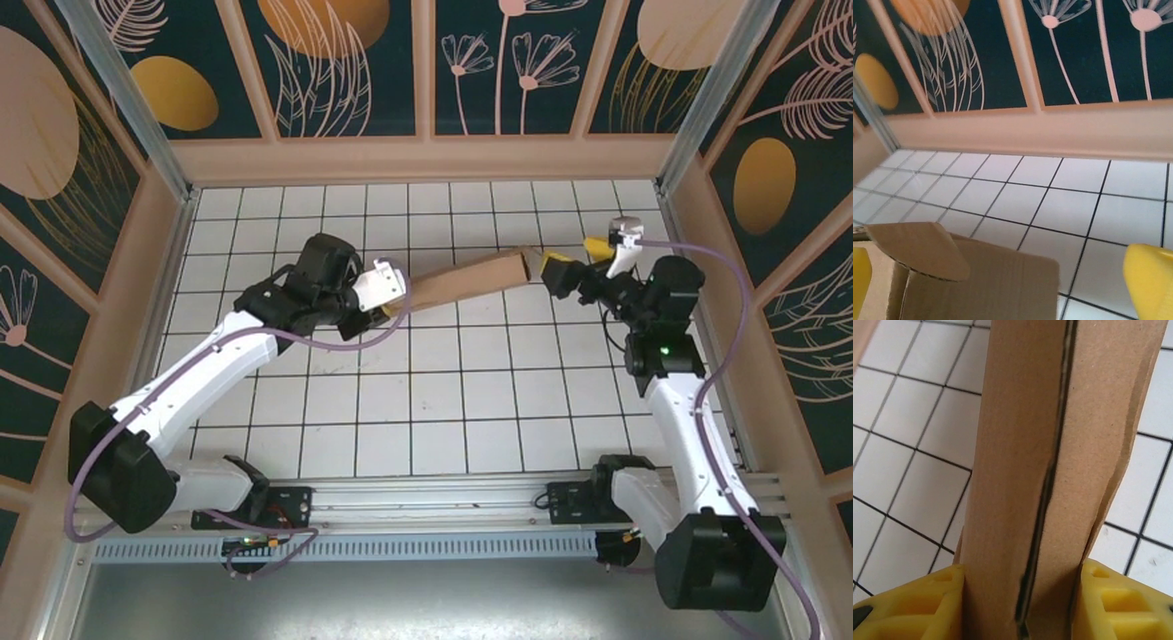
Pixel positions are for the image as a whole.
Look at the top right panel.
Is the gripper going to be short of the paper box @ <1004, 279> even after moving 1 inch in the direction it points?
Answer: Yes.
